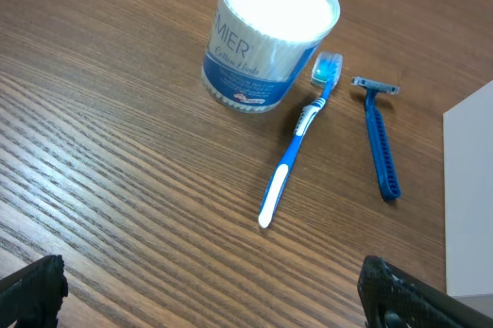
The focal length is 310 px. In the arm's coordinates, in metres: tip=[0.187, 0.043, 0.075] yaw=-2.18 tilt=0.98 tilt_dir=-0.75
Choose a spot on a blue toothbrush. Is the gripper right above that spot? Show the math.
Blue toothbrush: pixel (328, 64)
Where the gripper would land: (177, 297)
Offset right in the picture ≈ 0.124 m
Offset up in the picture ≈ 0.200 m
Picture right, in the arm's axes = (cos(yaw), sin(yaw)) = (cos(-2.18), sin(-2.18)) = (-0.572, -0.820)
Picture up, in the arm's axes = (-sin(yaw), cos(yaw)) = (0.820, -0.572)
Move = offset right * picture right + offset up * picture up = 0.124 * (-0.572, -0.820) + 0.200 * (0.820, -0.572) = (0.093, -0.216) m
Goal = tip + move = (0.187, 0.043) + (0.093, -0.216) = (0.280, -0.173) m
Distance to move = sqrt(0.093^2 + (-0.216)^2) = 0.235 m
Lined up (within 0.02 m)? 0.235 >= 0.02, so no
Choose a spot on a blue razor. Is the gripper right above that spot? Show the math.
Blue razor: pixel (376, 87)
Where the gripper would land: (177, 297)
Offset right in the picture ≈ 0.164 m
Offset up in the picture ≈ 0.176 m
Picture right, in the arm's axes = (cos(yaw), sin(yaw)) = (cos(-2.18), sin(-2.18)) = (-0.572, -0.820)
Picture up, in the arm's axes = (-sin(yaw), cos(yaw)) = (0.820, -0.572)
Move = offset right * picture right + offset up * picture up = 0.164 * (-0.572, -0.820) + 0.176 * (0.820, -0.572) = (0.051, -0.235) m
Goal = tip + move = (0.187, 0.043) + (0.051, -0.235) = (0.238, -0.192) m
Distance to move = sqrt(0.051^2 + (-0.235)^2) = 0.240 m
Lined up (within 0.02 m)? 0.240 >= 0.02, so no
